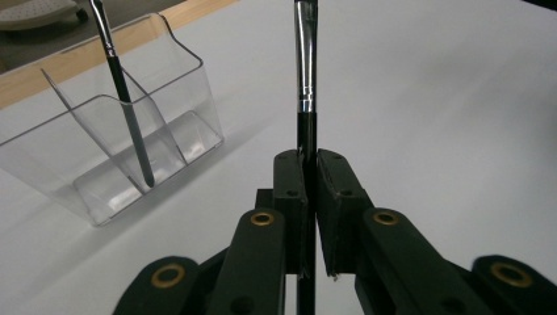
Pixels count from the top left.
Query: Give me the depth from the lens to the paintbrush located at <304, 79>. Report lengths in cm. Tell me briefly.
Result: About 8.8cm from the camera.
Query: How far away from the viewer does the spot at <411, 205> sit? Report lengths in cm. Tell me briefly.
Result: The depth is 22.3cm.
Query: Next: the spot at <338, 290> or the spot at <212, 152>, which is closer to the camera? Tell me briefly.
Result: That would be the spot at <338, 290>.
